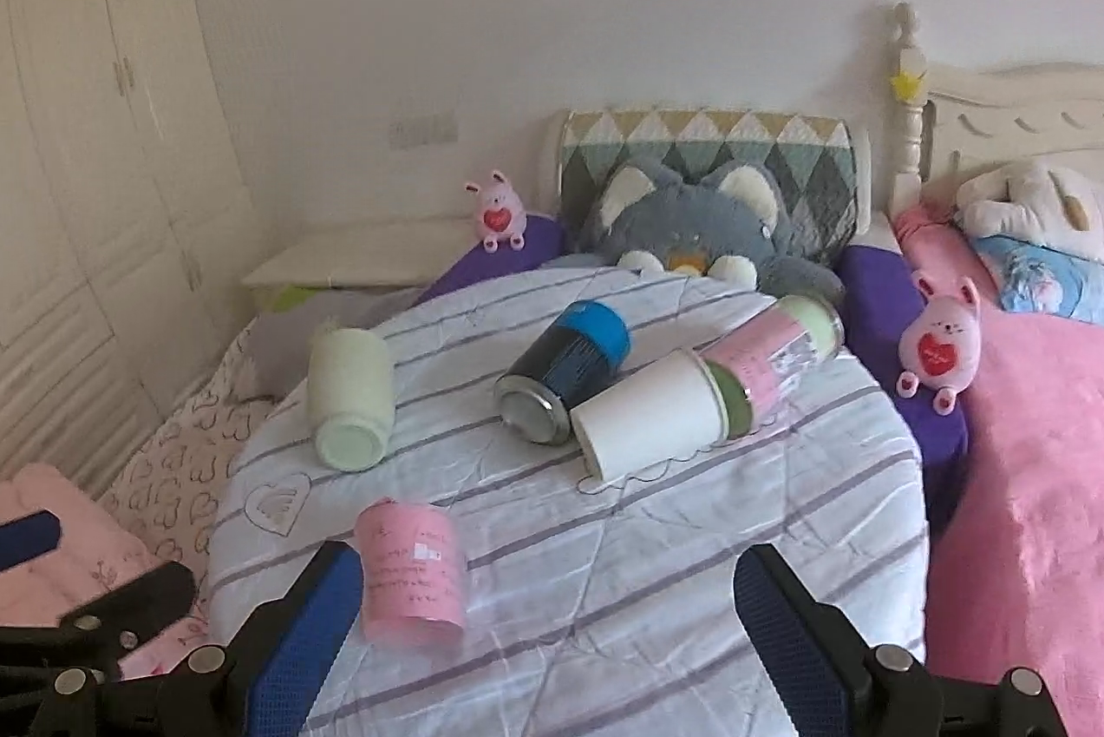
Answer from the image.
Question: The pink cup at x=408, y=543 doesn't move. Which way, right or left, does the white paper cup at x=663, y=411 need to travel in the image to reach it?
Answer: left

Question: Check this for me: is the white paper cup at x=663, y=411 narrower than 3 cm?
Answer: no

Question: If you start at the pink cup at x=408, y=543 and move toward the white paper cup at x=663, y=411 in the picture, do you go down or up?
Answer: up

